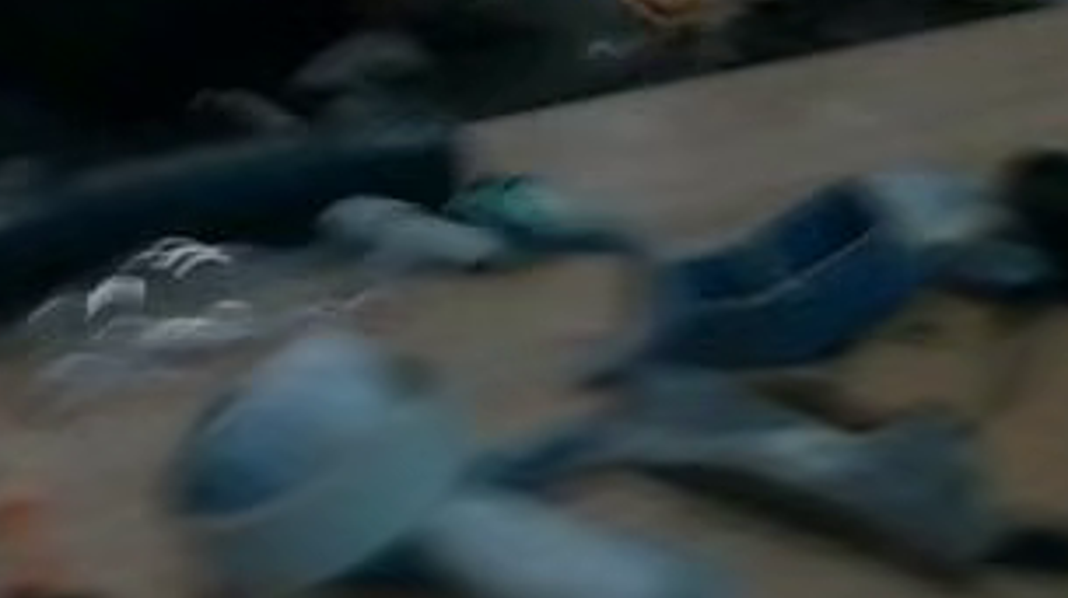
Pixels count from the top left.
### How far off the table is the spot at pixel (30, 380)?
0.0 cm

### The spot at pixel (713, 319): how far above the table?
2.1 cm

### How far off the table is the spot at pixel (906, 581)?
0.0 cm

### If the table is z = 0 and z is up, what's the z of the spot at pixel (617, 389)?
1.9 cm

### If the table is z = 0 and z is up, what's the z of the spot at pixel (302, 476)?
3.7 cm

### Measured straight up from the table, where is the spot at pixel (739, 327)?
1.8 cm

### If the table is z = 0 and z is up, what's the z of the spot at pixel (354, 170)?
2.8 cm

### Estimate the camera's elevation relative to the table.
23.1 cm

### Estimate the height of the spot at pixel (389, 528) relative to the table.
2.7 cm

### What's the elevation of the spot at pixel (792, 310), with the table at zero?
2.1 cm

